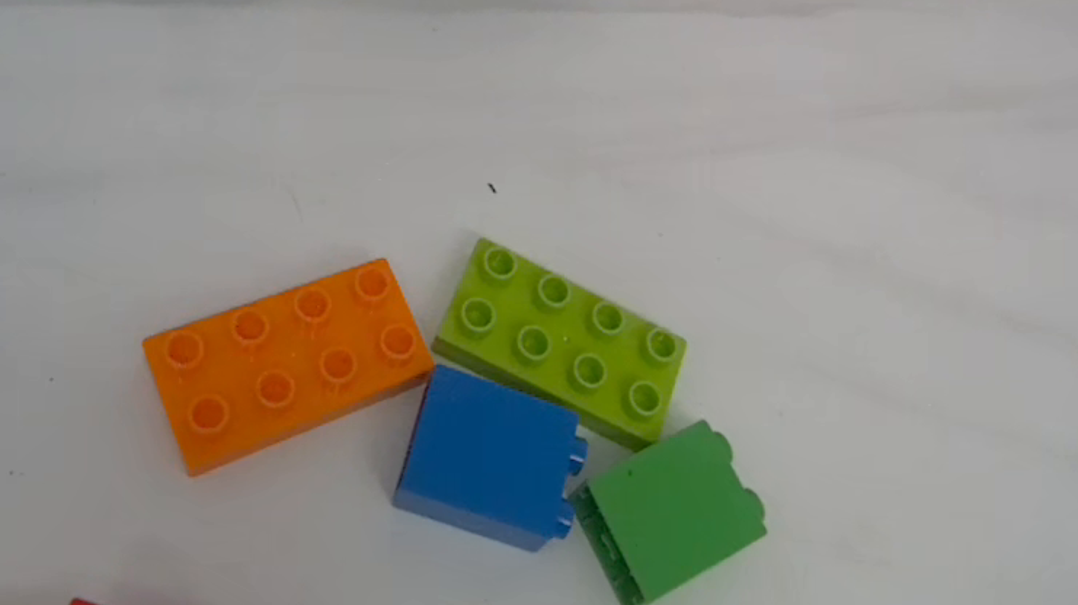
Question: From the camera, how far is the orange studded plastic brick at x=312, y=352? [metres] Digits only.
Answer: 0.237

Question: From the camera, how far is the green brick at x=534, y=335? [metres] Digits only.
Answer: 0.253

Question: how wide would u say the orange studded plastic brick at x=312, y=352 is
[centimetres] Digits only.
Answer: 3.2

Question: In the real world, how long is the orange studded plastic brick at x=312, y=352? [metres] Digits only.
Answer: 0.061

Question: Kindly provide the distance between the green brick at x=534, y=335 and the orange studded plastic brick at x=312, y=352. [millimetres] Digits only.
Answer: 56

